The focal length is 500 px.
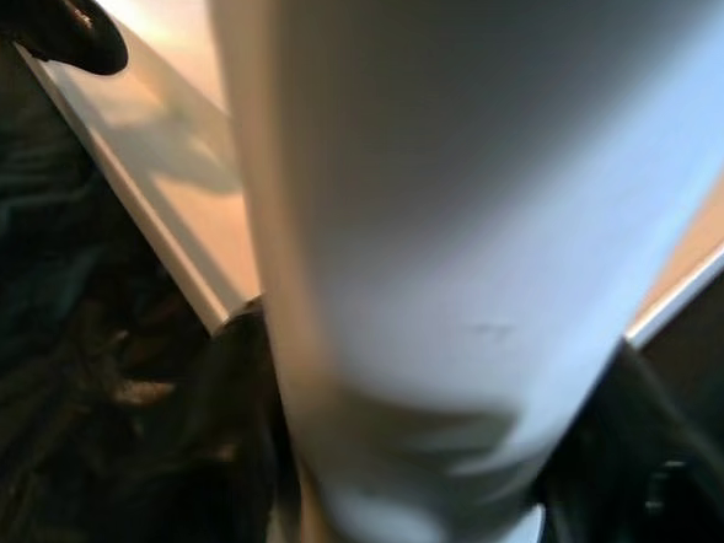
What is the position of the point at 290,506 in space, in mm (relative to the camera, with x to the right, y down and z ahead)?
(-9, 31, 65)

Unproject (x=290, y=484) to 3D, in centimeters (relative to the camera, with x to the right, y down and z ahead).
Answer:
(-0.9, 2.8, 6.5)

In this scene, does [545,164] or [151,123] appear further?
[151,123]

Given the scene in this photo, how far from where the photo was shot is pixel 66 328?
16.4 centimetres

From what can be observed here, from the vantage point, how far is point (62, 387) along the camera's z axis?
150 mm

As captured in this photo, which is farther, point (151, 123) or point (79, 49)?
point (151, 123)

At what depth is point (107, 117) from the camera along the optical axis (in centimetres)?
25.0

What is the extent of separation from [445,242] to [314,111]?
0.067ft

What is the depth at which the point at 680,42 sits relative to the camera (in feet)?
0.15

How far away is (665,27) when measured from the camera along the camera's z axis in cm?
4.5

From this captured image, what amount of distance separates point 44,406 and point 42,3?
0.364ft

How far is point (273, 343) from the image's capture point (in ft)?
0.20

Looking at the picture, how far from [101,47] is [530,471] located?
145mm

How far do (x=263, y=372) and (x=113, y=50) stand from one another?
0.391 feet

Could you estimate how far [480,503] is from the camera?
2.46 inches

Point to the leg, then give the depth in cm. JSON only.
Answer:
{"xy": [460, 216], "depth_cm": 5.4}

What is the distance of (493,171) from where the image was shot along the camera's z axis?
5.1 centimetres

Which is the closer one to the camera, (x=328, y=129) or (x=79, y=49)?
(x=328, y=129)
